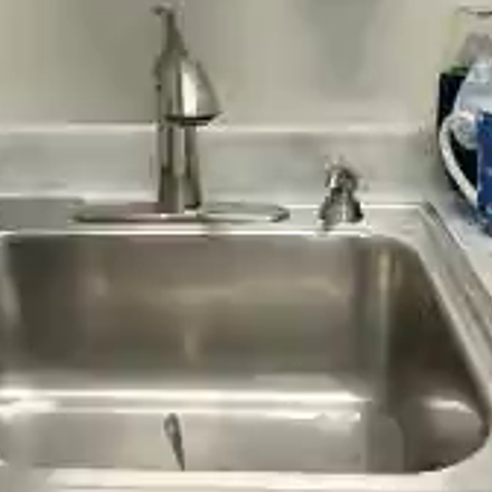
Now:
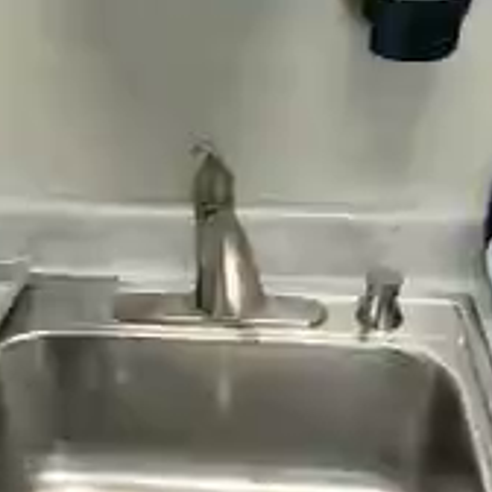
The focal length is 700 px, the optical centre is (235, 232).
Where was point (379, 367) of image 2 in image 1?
[346, 258]
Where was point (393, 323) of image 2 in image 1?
[356, 218]
